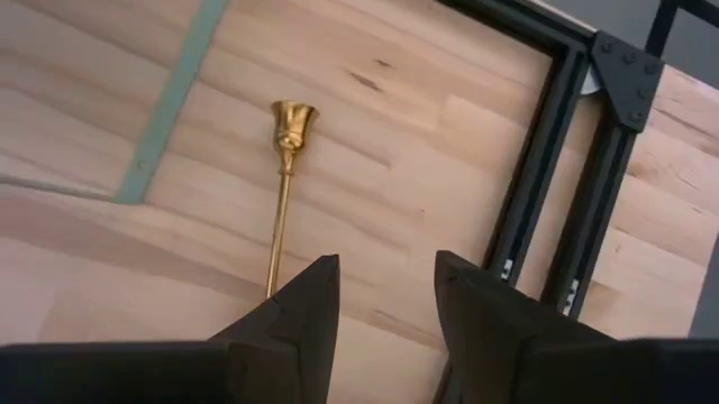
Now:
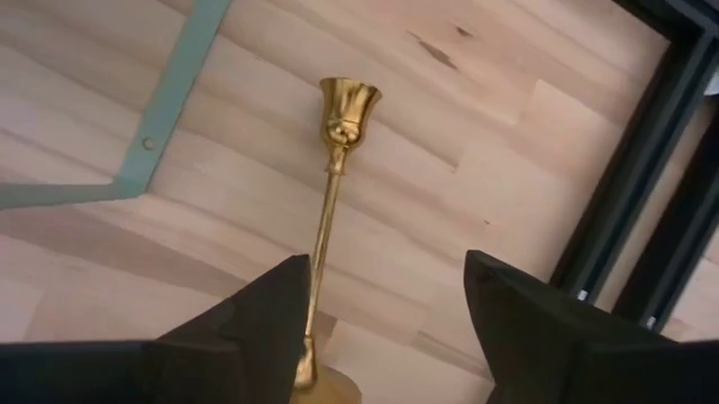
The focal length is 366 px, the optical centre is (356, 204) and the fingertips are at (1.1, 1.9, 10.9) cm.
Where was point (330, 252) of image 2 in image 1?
[286, 240]
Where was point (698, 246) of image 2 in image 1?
[602, 217]
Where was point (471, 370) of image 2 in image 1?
[425, 343]
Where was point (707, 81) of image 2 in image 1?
[580, 84]
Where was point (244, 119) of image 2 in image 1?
[216, 141]
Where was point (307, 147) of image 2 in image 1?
[266, 159]
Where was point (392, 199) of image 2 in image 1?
[337, 195]
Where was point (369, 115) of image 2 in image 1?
[310, 127]
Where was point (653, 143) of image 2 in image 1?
[547, 134]
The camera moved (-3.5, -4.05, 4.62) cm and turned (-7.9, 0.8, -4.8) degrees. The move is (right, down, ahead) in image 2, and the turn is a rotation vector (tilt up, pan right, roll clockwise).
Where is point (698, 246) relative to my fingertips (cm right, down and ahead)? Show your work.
Match in image 1: (602, 217)
Lens distortion: small
Without the rotation = (602, 217) rotated by (7.9, -0.8, 4.8) degrees = (595, 187)
Disparity in x = 595 − 698 = -103 px
Pixels from centre = 595 − 356 = 239 px
Depth = (focal length × move right − pixels from centre × move ahead) / disparity = (366 × (-3.5) − 239 × 4.62) / (-103) = (-1281 − 1104.18) / (-103) = -2385.18 / (-103) = 23.2 cm
Right of the camera ≈ 22.0 cm
Down from the camera ≈ 2.7 cm
Offset = (right, down, depth) − fingertips = (22.0, 2.7, 23.2) − (1.1, 1.9, 10.9) = (20.9, 0.8, 12.3) cm
Between the fingers? no
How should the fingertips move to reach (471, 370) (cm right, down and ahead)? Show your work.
Match in image 1: (425, 343)
Lens distortion: small
Without the rotation = (425, 343) rotated by (7.9, -0.8, 4.8) degrees = (408, 292)
Disparity in y = 292 − 370 = -78 px
Pixels from centre = 292 − 204 = 88 px
Depth = (focal length × move down − pixels from centre × move ahead) / disparity = (366 × (-4.05) − 88 × 4.62) / (-78) = (-1482.3 − 406.56) / (-78) = -1888.86 / (-78) = 24.2 cm
Right of the camera ≈ 7.7 cm
Down from the camera ≈ 11.1 cm
Offset = (right, down, depth) − fingertips = (7.7, 11.1, 24.2) − (1.1, 1.9, 10.9) = (6.6, 9.2, 13.3) cm
Between the fingers? no
